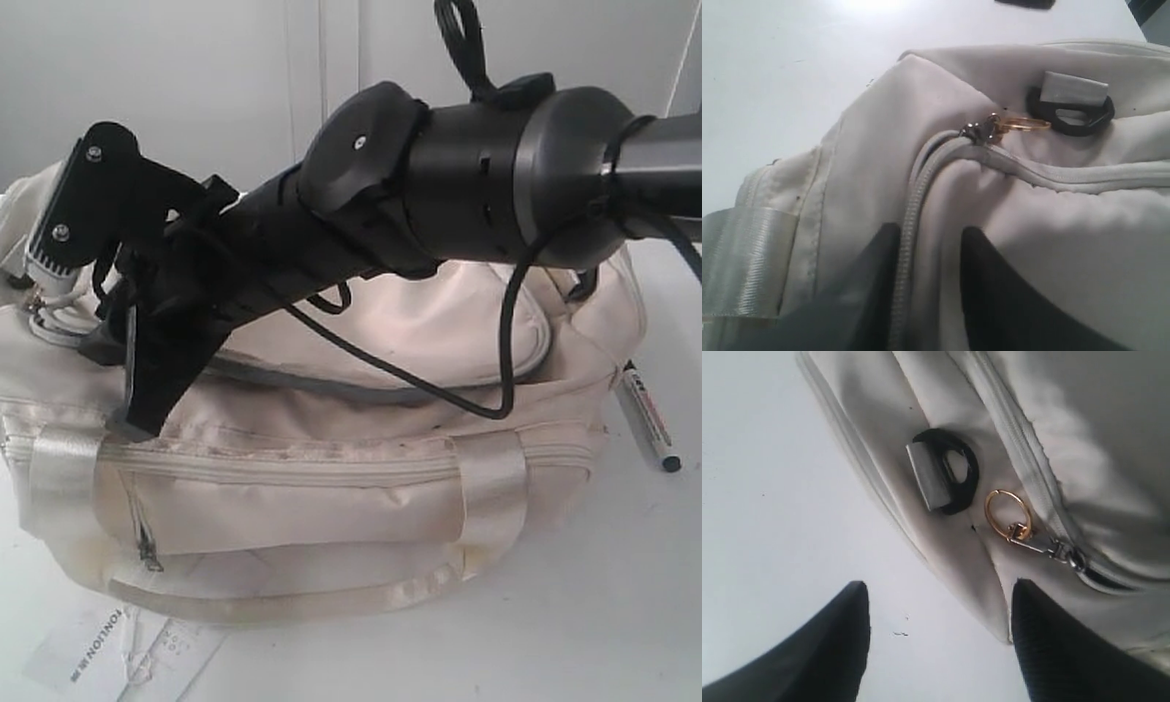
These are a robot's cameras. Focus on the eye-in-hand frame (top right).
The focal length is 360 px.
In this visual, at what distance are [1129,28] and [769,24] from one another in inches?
17.69

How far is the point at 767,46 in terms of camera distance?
0.325 metres

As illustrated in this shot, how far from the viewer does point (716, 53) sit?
30.8cm

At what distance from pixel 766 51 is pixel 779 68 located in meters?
0.023

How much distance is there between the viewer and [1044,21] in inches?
17.73

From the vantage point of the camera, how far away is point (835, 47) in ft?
1.130

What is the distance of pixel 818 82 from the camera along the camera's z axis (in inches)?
12.64

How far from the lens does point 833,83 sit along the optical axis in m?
0.325

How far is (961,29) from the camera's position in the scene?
15.80 inches

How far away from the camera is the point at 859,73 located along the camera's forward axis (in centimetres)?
33.7

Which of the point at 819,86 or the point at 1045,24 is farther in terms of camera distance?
the point at 1045,24

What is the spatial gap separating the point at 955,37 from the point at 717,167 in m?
0.261

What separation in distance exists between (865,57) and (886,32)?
0.136 feet

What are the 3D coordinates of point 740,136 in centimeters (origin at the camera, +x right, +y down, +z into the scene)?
(-15.0, -1.9, 28.0)

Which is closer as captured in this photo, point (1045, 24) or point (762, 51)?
point (762, 51)

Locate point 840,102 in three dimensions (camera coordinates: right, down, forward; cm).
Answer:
(-8.3, -5.1, 31.6)

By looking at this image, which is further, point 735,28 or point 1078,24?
point 1078,24

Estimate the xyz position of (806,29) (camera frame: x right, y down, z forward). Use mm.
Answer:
(-122, -125, 345)

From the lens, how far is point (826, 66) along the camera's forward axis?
1.087 ft

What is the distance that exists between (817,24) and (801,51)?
39 mm

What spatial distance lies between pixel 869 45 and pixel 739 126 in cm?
14.4
